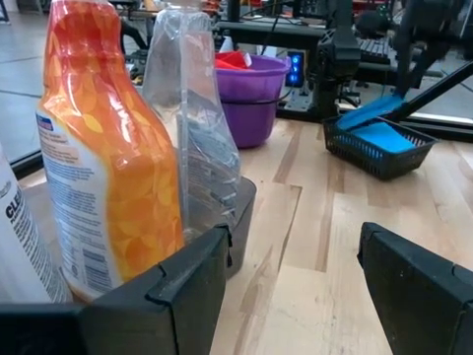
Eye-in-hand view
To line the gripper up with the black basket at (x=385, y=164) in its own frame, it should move 15.3 cm right and 7.6 cm down.
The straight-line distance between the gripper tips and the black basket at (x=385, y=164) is 37.5 cm.
